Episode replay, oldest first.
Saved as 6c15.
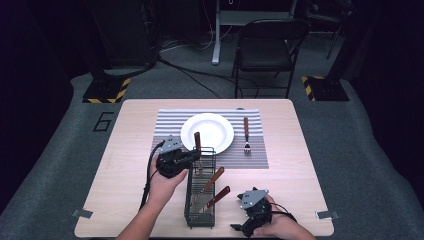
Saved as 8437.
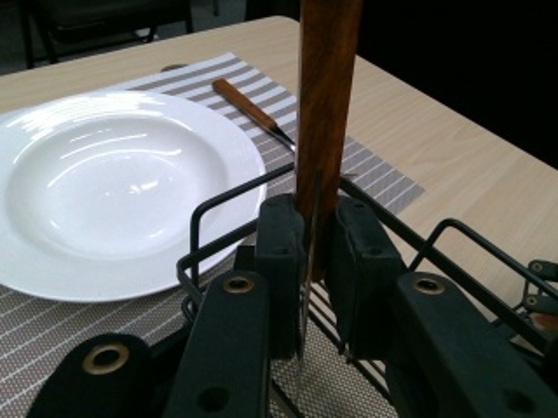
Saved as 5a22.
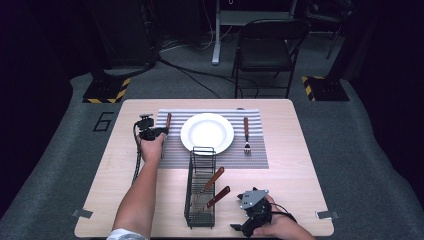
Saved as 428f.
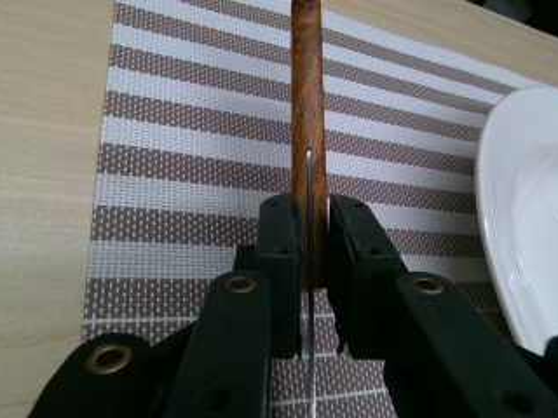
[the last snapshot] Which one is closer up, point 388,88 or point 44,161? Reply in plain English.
For point 388,88 versus point 44,161, closer to the camera is point 44,161.
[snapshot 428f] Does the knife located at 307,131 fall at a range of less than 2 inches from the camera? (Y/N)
N
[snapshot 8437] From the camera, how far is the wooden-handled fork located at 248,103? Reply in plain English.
The estimated depth of the wooden-handled fork located at 248,103 from the camera is 15.5 inches.
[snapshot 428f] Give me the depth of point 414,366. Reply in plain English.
Judging by eye, point 414,366 is 2.5 inches from the camera.
